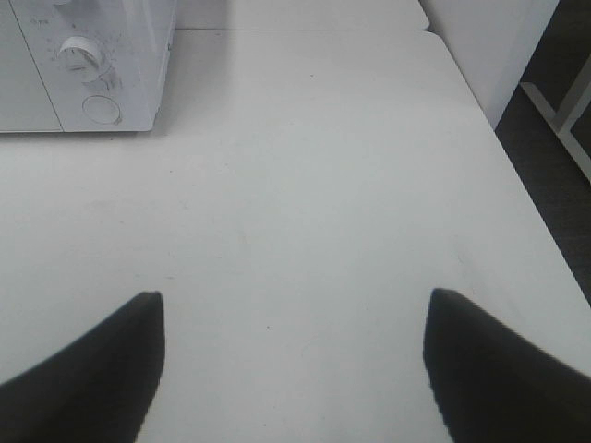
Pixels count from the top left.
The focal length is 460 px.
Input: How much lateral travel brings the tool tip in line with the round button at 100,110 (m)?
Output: 0.192 m left or so.
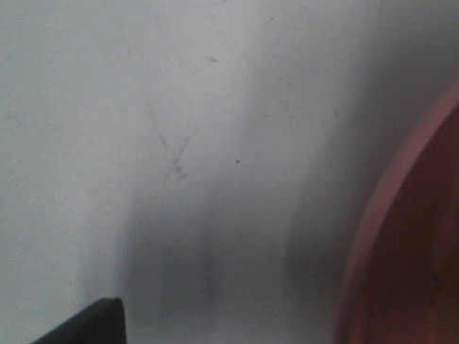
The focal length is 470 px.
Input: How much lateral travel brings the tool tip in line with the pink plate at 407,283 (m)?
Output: 0.031 m right or so.
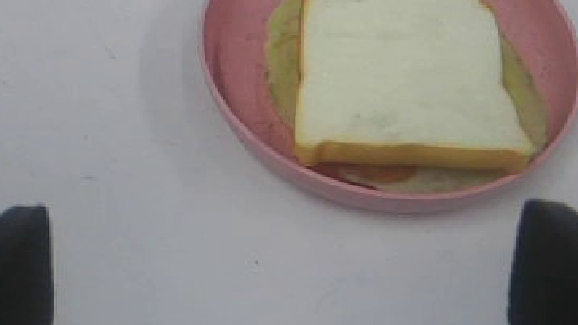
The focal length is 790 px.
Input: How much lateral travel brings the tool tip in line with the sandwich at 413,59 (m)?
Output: 0.071 m right or so.
